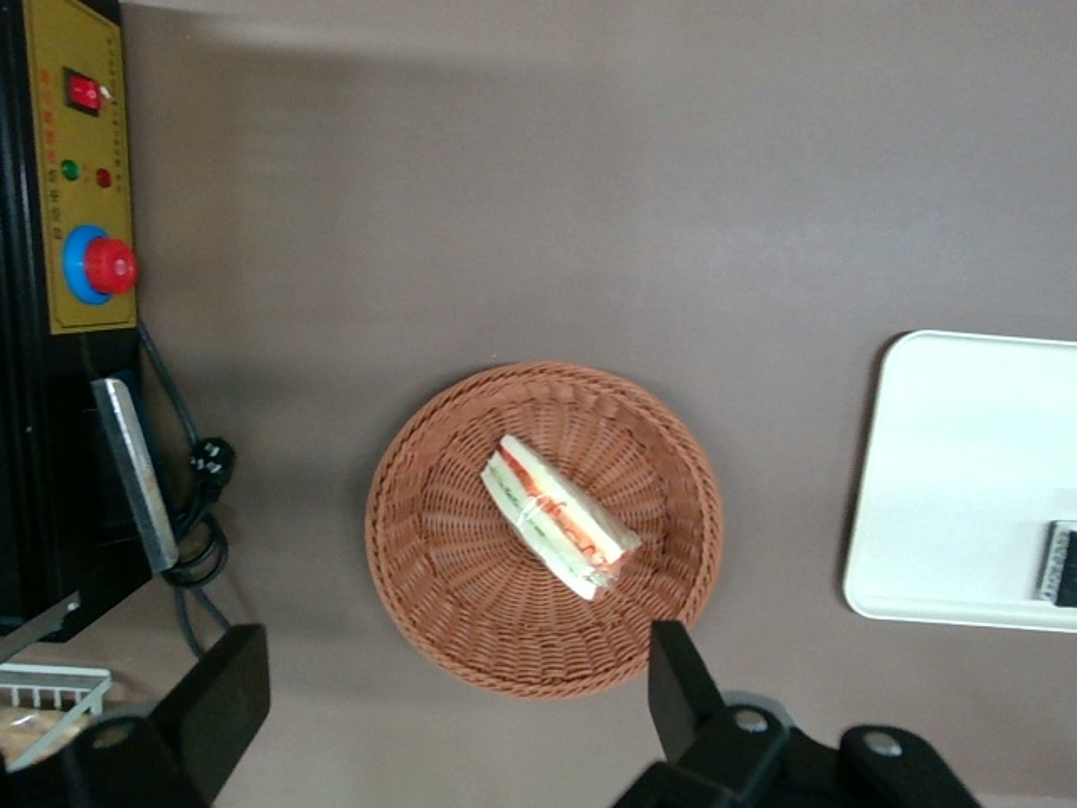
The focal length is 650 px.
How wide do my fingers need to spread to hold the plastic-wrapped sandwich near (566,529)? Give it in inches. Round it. 2 in
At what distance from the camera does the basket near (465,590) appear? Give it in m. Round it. 0.59 m
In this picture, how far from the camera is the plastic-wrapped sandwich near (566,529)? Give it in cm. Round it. 48 cm
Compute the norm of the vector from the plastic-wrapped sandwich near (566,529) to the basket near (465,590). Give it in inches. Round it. 6 in
